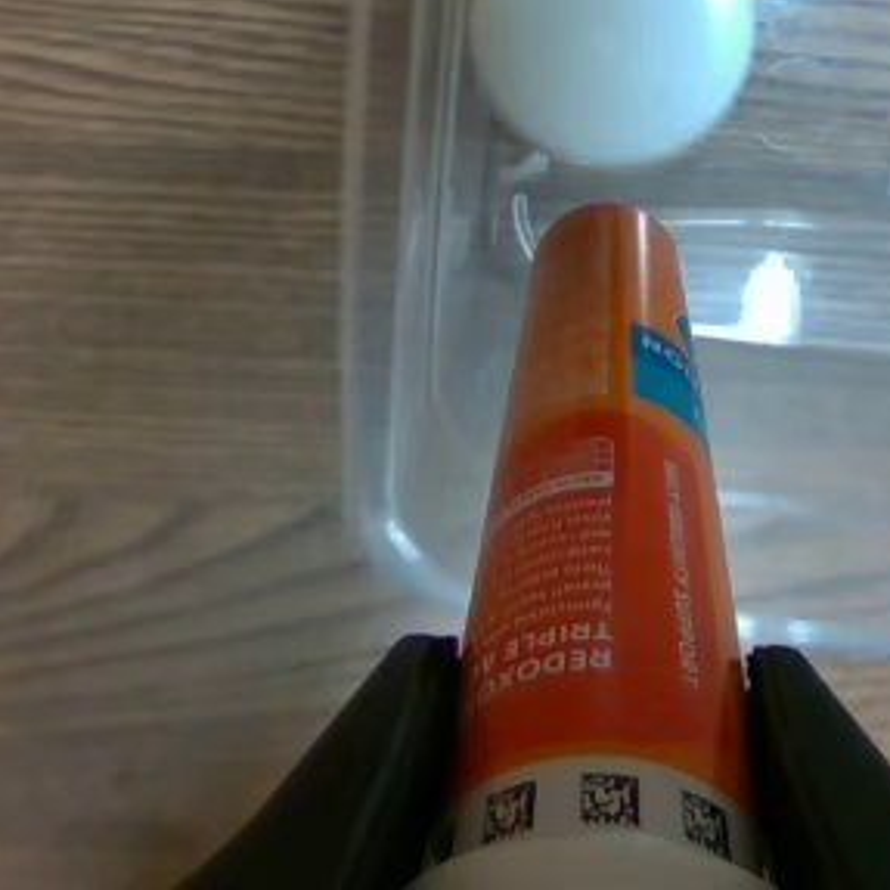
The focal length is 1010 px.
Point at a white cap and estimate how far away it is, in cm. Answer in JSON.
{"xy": [612, 4], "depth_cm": 10.0}
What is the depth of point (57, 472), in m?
0.247
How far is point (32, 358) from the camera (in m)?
0.236
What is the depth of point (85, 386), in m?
0.239
